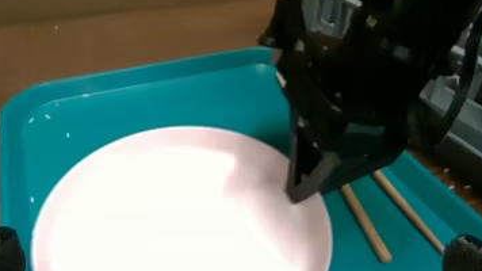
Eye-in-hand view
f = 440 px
1. how much further forward from the fingertips to the plate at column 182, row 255
Use inches. No need to be exact.
5 inches.
2. If the gripper were to line up with the plate, would it shift left or right?
Left.
3. in gripper frame, up/down to the plate (inches)? No need to be exact.
Down: 6 inches.
